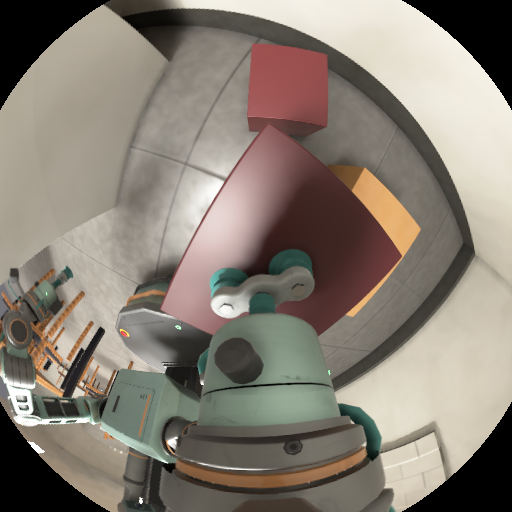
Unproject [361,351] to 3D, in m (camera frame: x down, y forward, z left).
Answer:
(0.758, 1.095, -0.838)

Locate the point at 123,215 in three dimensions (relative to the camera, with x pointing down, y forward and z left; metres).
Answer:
(-0.164, 0.567, 0.537)

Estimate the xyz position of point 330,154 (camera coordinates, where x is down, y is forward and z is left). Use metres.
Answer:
(-0.335, 0.485, -0.246)

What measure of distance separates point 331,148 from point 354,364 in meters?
1.646

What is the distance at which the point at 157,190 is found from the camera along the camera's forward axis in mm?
533

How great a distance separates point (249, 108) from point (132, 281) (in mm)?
862

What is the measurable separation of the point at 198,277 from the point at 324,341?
1089 millimetres

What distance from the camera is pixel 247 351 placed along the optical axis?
0.134 feet

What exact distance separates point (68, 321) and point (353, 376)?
9.397ft

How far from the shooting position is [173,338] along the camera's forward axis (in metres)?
0.529

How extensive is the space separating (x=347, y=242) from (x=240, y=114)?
1.761ft

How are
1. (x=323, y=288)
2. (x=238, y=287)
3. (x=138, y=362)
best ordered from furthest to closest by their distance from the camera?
(x=138, y=362), (x=323, y=288), (x=238, y=287)

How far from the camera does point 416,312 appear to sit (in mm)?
896

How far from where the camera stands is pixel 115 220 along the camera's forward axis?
57.5cm

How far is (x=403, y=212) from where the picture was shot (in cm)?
35.5

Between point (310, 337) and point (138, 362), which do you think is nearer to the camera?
point (310, 337)

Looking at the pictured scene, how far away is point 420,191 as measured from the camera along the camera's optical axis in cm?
51.7

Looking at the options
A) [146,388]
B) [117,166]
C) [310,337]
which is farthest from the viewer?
[117,166]

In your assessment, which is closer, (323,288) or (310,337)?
(310,337)

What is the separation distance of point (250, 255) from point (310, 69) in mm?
455

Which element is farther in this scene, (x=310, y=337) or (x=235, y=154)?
(x=235, y=154)

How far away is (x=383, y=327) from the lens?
3.136 feet

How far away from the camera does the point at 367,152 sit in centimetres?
46.9
